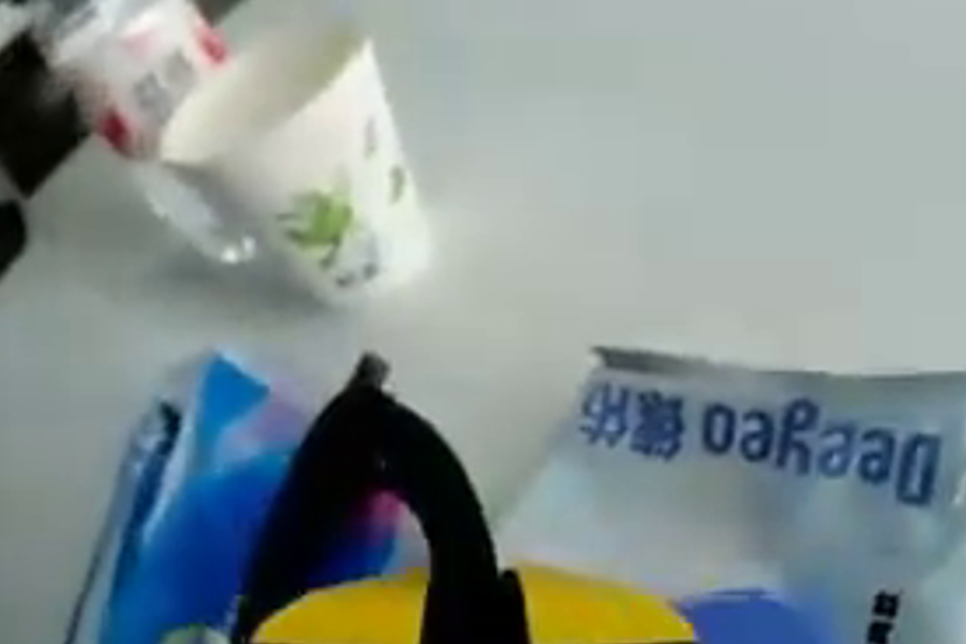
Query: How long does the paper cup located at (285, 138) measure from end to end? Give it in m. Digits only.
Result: 0.095
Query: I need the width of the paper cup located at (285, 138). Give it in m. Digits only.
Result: 0.060
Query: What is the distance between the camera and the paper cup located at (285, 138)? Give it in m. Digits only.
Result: 0.202
